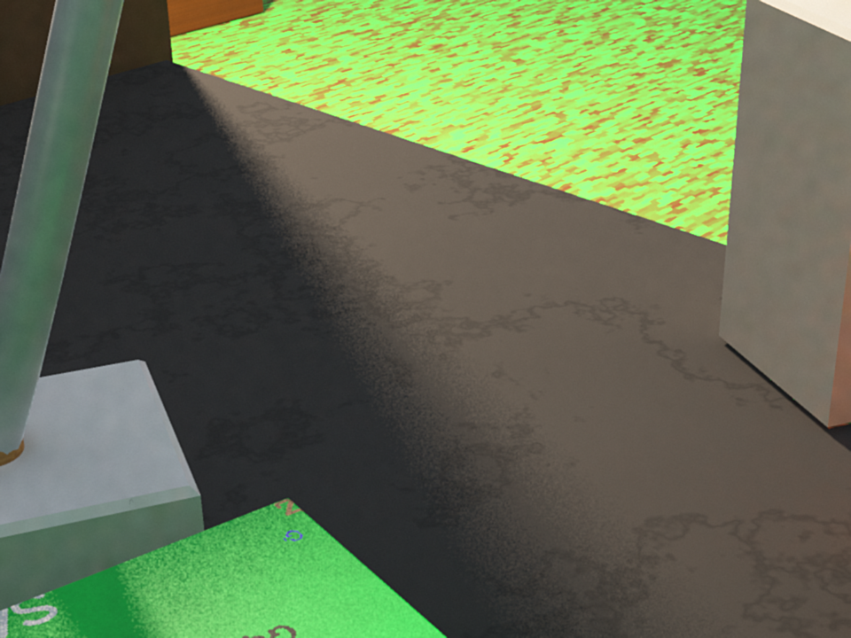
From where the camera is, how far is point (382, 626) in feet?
0.876

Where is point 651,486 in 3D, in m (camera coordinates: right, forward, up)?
(0.058, 0.377, -0.043)

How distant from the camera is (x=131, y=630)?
0.267 meters

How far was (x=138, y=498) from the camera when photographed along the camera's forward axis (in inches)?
12.92

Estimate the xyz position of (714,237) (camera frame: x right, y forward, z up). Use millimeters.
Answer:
(390, 1988, 109)

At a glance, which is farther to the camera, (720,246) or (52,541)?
(720,246)

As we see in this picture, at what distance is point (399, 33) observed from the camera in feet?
9.459

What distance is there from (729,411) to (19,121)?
14.24 inches

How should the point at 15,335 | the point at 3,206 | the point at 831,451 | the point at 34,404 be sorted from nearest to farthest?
1. the point at 15,335
2. the point at 34,404
3. the point at 831,451
4. the point at 3,206

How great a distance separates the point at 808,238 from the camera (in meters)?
0.390

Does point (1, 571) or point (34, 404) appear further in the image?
point (34, 404)

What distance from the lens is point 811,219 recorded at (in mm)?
388

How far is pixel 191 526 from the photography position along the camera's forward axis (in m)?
0.334

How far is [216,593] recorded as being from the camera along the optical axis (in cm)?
27.7

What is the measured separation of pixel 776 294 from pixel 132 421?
0.179m

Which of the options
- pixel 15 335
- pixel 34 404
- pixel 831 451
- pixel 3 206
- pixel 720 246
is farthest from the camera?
pixel 3 206

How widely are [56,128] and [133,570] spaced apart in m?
0.091

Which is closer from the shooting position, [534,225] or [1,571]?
[1,571]

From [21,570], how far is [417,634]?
10.5 centimetres

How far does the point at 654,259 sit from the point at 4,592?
257mm

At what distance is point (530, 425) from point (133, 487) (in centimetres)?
12.0

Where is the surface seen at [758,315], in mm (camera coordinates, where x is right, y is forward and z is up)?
(95, 422, 1)

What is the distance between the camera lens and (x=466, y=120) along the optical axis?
7.948 feet
